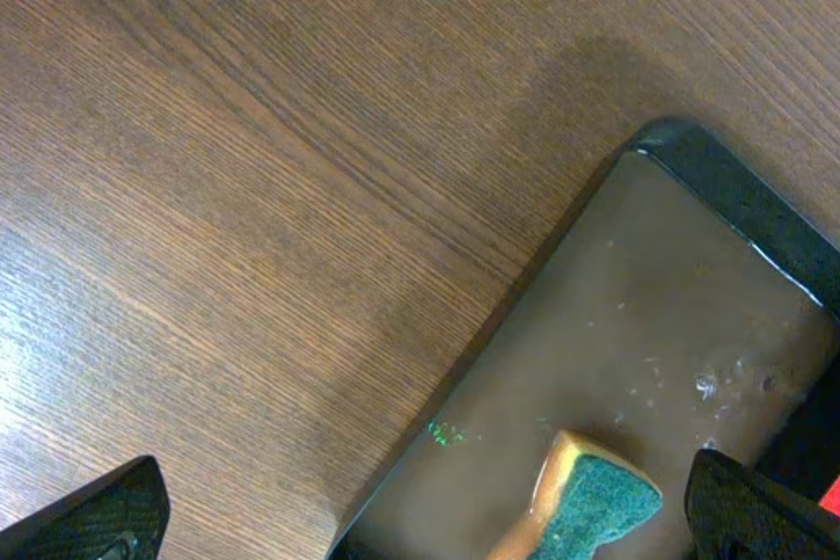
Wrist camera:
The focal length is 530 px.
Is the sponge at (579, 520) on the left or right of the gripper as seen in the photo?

In this image, the sponge at (579, 520) sits on the gripper's right.

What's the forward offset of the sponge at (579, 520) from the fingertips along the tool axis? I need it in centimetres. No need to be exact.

Depth-wise, along the approach, the sponge at (579, 520) lies in front of the fingers by 11 cm.

